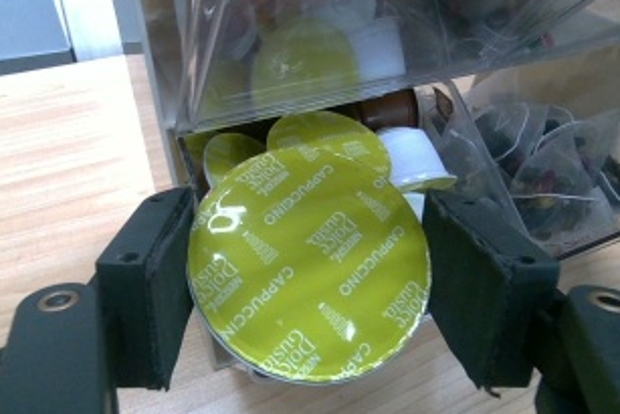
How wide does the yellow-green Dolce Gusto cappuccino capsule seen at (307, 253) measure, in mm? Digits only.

48

